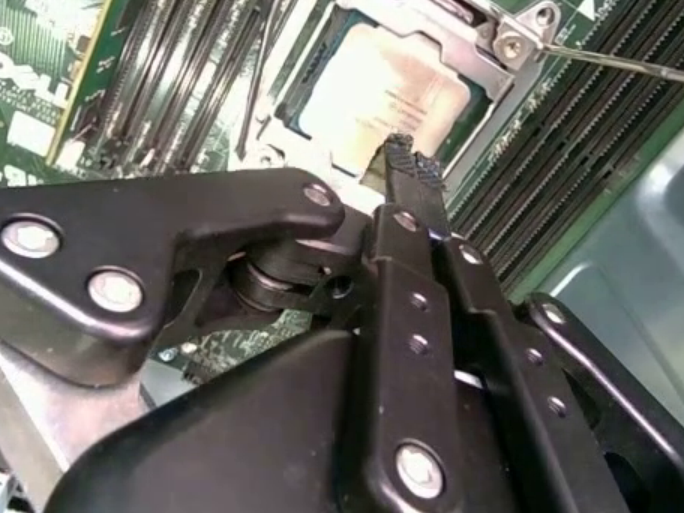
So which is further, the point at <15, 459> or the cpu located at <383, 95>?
The cpu located at <383, 95>.

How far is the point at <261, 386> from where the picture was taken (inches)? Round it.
3 in.

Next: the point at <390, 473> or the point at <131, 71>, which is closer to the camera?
The point at <390, 473>.

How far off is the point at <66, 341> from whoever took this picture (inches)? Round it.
3 in.

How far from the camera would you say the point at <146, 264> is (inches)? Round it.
3 in.

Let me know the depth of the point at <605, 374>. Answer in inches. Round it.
4 in.

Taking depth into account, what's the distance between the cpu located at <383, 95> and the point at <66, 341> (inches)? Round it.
5 in.

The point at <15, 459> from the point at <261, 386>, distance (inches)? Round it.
1 in.

